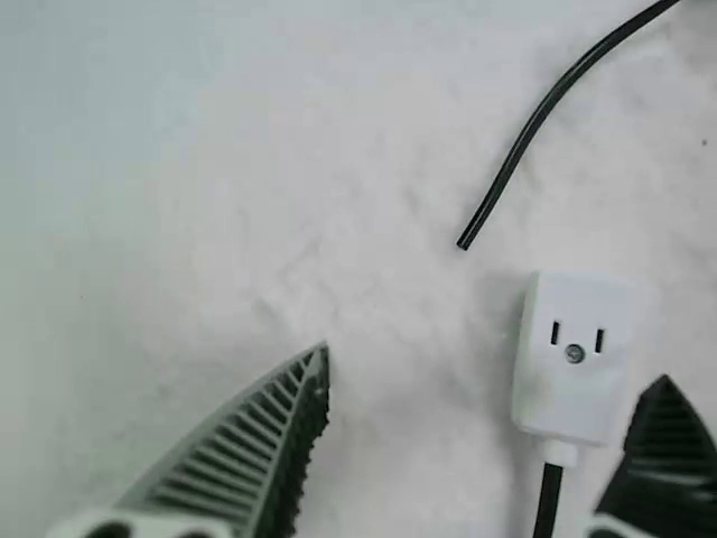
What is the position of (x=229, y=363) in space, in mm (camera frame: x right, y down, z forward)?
(-40, 34, 173)

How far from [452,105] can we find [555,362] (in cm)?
8.8

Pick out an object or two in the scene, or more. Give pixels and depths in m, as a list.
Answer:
- white outlet socket (574,353): 0.140 m

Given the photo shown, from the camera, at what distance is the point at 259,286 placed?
0.574 feet

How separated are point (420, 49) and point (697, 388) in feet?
0.45

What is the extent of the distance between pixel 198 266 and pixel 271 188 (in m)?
0.04

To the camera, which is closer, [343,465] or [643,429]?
[643,429]

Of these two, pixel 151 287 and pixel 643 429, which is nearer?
pixel 643 429

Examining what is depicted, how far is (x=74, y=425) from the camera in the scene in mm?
181

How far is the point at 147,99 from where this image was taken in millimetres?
192

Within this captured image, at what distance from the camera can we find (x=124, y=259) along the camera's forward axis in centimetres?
18.6

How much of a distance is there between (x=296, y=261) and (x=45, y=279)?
0.10 m

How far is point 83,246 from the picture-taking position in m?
0.19

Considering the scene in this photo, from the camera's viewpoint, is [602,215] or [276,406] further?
[602,215]

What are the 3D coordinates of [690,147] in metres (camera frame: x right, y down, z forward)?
(0.105, -0.035, 0.156)

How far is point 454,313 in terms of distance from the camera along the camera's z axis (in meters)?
0.16

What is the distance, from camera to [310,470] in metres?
0.16

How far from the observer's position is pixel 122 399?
0.18m
